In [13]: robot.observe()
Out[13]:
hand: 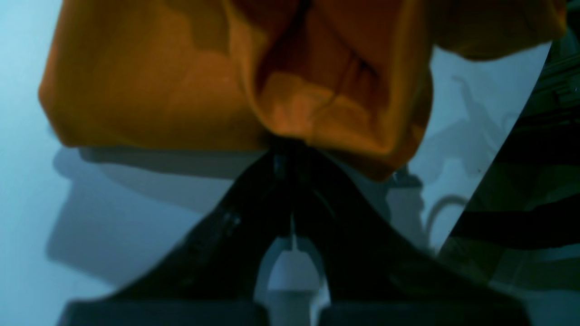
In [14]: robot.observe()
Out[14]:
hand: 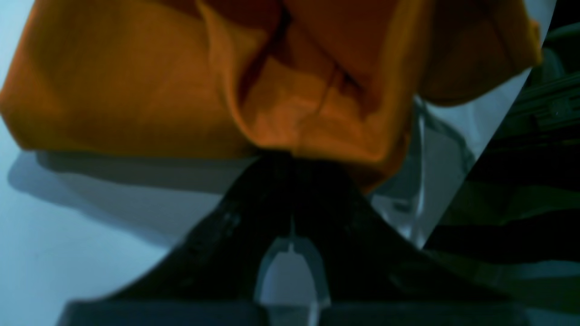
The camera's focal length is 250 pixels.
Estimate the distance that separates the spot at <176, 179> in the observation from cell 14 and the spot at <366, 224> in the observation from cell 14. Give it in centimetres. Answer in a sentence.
The spot at <366, 224> in the observation from cell 14 lies at a distance from the spot at <176, 179> in the observation from cell 14 of about 8.4 cm.
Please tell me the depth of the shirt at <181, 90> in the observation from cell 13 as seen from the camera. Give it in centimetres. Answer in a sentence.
Measured from the camera, the shirt at <181, 90> in the observation from cell 13 is 9.0 cm away.
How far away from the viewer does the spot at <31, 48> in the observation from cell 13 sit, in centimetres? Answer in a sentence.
The spot at <31, 48> in the observation from cell 13 lies at roughly 9.5 cm from the camera.
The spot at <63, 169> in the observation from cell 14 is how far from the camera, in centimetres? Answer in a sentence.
The spot at <63, 169> in the observation from cell 14 appears at a camera distance of 9.5 cm.
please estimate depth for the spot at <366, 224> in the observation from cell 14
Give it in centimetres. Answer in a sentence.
From the look of it, the spot at <366, 224> in the observation from cell 14 is 6.7 cm from the camera.
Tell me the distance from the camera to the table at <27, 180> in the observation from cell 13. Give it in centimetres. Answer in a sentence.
Along the camera's viewing axis, the table at <27, 180> in the observation from cell 13 is 9.0 cm out.
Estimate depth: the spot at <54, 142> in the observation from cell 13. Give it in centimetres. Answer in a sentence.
The camera is separated from the spot at <54, 142> in the observation from cell 13 by 9.4 cm.
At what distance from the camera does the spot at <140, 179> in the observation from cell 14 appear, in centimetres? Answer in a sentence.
The z-distance from the camera to the spot at <140, 179> in the observation from cell 14 is 10.4 cm.
